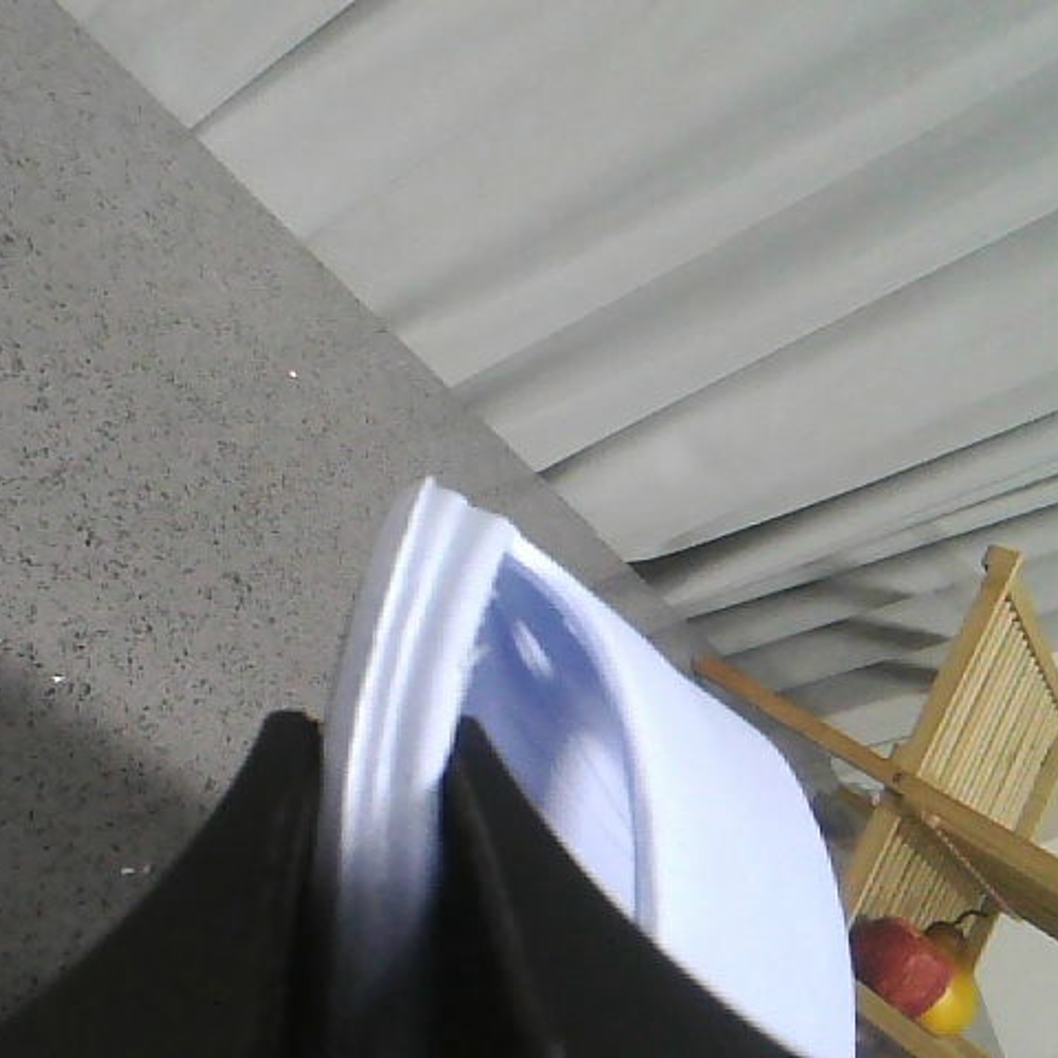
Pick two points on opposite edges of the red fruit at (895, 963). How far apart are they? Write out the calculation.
Actual span ~ 5.4 cm
Opposite edges: (874, 989), (920, 935)
Span in pixels = sqrt((920 - 874)**2 + (989 - 935)**2) = 71 px
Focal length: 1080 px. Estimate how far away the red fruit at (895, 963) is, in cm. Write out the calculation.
Distance = focal length * actual span / span in pixels = 1080 * 5.4 / 71 = 82.1 cm
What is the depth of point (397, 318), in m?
0.673
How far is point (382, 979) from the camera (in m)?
0.089
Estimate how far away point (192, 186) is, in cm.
52.9
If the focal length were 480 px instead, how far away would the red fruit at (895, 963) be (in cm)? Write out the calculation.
Distance = focal length * actual span / span in pixels = 480 * 5.4 / 71 = 36.5 cm
